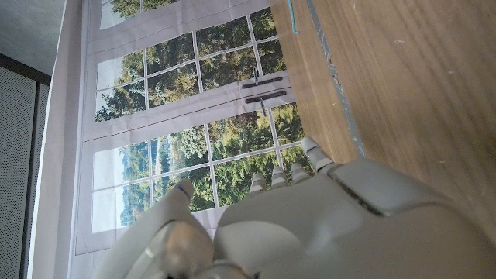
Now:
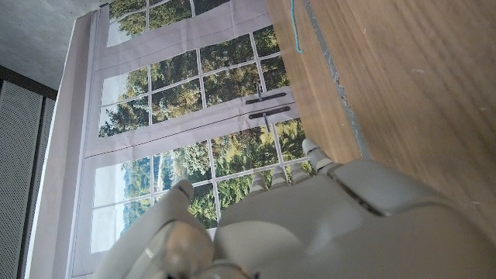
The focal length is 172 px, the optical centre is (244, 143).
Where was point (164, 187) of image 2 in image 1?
[162, 170]
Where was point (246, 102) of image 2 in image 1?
[243, 87]
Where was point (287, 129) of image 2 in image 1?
[283, 114]
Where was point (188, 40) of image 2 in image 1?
[184, 23]
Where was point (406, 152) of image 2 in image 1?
[388, 123]
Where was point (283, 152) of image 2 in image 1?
[278, 136]
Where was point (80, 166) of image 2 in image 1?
[78, 150]
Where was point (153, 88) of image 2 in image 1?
[149, 72]
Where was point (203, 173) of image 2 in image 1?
[200, 156]
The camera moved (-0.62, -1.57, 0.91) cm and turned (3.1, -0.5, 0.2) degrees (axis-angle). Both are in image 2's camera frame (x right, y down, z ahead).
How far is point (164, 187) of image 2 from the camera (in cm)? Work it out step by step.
In image 1: (162, 170)
Lens distortion: small
With the camera's turn undone = (162, 170) rotated by (-3.1, 0.5, -0.2) degrees = (163, 180)
Parallax in y = 180 − 187 = -7 px, too small to triangulate
Depth ≈ 52.3 cm
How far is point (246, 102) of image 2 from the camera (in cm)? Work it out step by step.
In image 1: (243, 87)
Lens distortion: small
With the camera's turn undone = (243, 87) rotated by (-3.1, 0.5, -0.2) degrees = (244, 97)
Parallax in y = 97 − 102 = -5 px, too small to triangulate
Depth ≈ 54.1 cm
